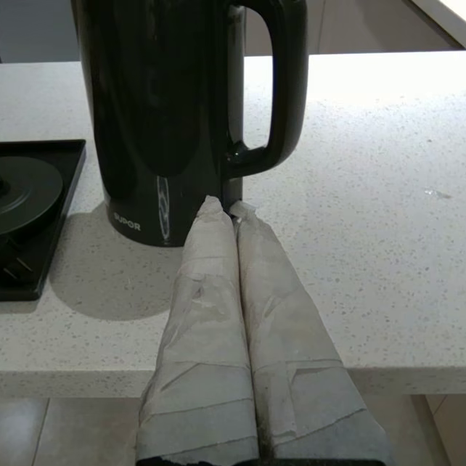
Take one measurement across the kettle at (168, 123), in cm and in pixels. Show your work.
Physical size ≈ 16.3 cm
Endpoints: (93, 123), (302, 123)
Size in pixels = 302 - 93 = 209 px
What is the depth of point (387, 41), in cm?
126.8
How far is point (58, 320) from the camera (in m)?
0.379
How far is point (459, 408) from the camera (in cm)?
112.0
